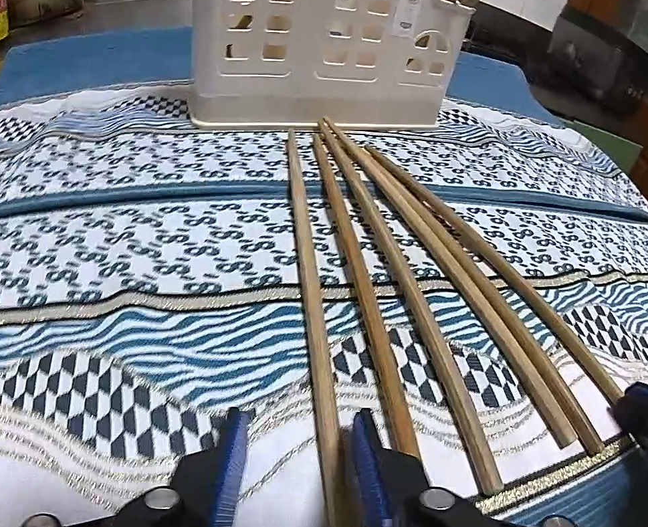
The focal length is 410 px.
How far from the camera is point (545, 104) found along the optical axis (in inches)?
29.66

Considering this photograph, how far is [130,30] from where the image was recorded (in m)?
0.39

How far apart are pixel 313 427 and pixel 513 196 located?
217 mm

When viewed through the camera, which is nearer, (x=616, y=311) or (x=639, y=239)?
(x=616, y=311)

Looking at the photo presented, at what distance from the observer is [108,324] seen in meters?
0.14

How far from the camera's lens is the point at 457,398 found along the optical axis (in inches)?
5.51

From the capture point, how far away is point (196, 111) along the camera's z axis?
25.0 cm

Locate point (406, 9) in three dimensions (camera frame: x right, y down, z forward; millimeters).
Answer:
(55, -167, 228)

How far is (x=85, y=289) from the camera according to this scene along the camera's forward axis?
14.8 centimetres

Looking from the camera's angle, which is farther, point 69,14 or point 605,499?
point 69,14

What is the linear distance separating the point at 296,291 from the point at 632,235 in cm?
31.2

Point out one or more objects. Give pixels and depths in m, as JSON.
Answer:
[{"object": "cloth", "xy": [61, 257], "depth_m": 0.155}, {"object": "holder", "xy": [322, 18], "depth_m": 0.219}]

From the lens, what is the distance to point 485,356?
0.529 ft

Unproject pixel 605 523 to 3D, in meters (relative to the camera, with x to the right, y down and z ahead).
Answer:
(0.119, 0.100, 0.114)

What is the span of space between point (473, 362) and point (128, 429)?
0.13 meters

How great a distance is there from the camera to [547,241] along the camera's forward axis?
0.23 metres

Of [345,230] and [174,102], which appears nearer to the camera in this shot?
[345,230]

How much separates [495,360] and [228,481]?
123 mm
